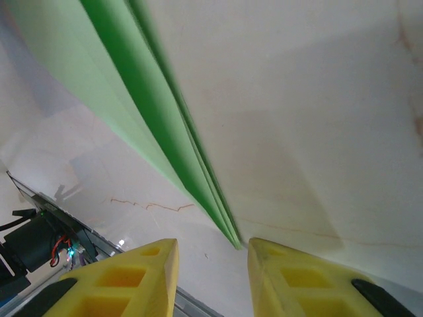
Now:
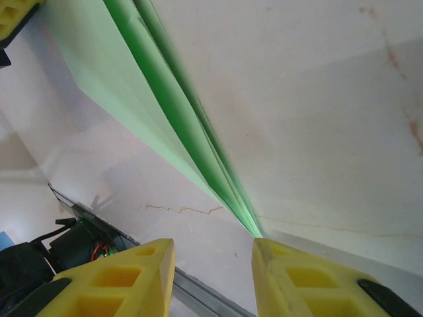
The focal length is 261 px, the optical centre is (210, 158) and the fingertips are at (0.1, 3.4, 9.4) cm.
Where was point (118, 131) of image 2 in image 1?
[85, 118]
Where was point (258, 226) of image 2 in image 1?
[235, 228]
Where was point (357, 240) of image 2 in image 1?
[340, 247]
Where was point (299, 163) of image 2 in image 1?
[281, 160]
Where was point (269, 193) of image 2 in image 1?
[247, 192]
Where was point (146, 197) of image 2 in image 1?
[111, 190]
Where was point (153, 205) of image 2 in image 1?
[118, 199]
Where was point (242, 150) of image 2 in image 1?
[220, 143]
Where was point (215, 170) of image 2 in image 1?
[195, 168]
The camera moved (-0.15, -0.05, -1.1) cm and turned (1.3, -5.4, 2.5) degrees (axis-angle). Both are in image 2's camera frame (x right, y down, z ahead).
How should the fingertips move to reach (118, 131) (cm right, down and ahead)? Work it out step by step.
Same point in image 1: (85, 118)
Lens distortion: small
Without the rotation = (85, 118) rotated by (-1.3, 5.4, -2.5) degrees = (113, 130)
Parallax in x = 113 − 118 = -5 px, too small to triangulate
Depth by eye ≈ 15.7 cm
Right of the camera = (x − centre x) × depth / focal length = (118 − 210) × 15.7 / 261 = -5.5 cm
Down from the camera = (y − centre y) × depth / focal length = (131 − 158) × 15.7 / 261 = -1.6 cm
From the fingertips = (right, down, depth) − fingertips = (-5.5, -1.6, 15.7) − (0.1, 3.4, 9.4) = (-5.6, -5.0, 6.3) cm
Would the fingertips close on that exact spot? no
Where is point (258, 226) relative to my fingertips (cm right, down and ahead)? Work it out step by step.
Same point in image 1: (235, 228)
Lens distortion: small
Without the rotation = (235, 228) rotated by (-1.3, 5.4, -2.5) degrees = (264, 234)
Parallax in y = 234 − 226 = 8 px, too small to triangulate
Depth by eye ≈ 10.6 cm
Right of the camera = (x − centre x) × depth / focal length = (258 − 210) × 10.6 / 261 = 1.9 cm
Down from the camera = (y − centre y) × depth / focal length = (226 − 158) × 10.6 / 261 = 2.8 cm
From the fingertips = (right, down, depth) − fingertips = (1.9, 2.8, 10.6) − (0.1, 3.4, 9.4) = (1.8, -0.6, 1.2) cm
Would the fingertips close on that exact spot? maybe
